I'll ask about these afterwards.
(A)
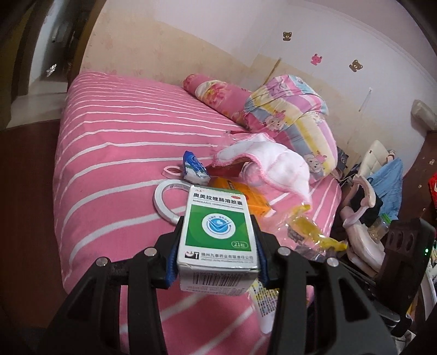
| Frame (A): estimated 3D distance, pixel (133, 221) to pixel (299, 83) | 958 millimeters. |
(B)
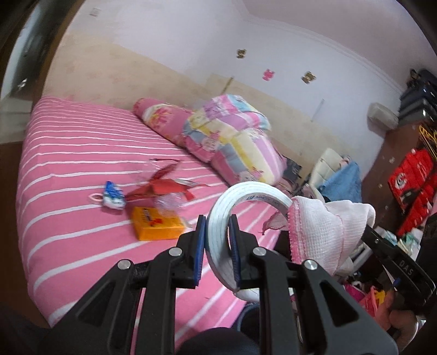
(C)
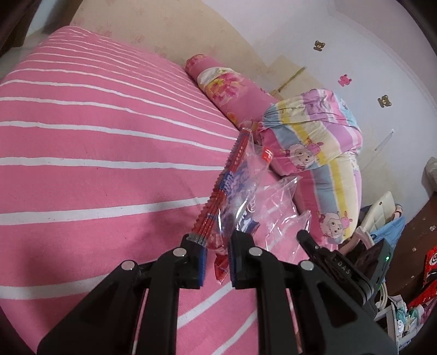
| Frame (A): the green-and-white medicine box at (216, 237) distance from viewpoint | 88 millimeters. |
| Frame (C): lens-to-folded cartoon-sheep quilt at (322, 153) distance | 464 millimeters. |
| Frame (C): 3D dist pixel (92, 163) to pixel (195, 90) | 654 millimeters. |
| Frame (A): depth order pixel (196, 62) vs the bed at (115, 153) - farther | Pixel (196, 62). |
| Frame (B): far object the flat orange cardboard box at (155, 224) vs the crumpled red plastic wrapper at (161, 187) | The flat orange cardboard box. |
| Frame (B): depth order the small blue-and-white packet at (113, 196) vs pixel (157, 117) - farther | Pixel (157, 117). |
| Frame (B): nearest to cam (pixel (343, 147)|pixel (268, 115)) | Pixel (343, 147). |
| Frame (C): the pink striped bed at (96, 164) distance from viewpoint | 162 millimeters. |
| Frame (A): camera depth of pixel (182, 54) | 1329 millimeters. |
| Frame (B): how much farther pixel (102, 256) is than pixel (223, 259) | 128 millimeters. |
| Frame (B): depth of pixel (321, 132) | 1594 millimeters. |
